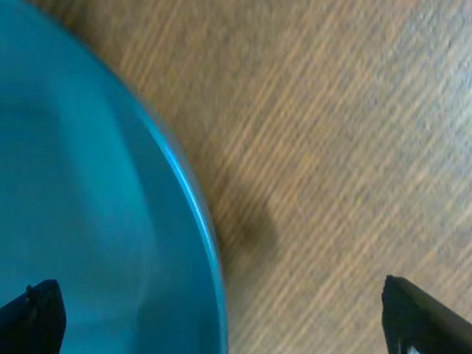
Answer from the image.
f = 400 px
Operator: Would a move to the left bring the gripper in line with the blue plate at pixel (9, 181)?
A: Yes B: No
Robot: A: Yes
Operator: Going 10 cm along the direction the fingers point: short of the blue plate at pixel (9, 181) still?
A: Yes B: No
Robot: B: No
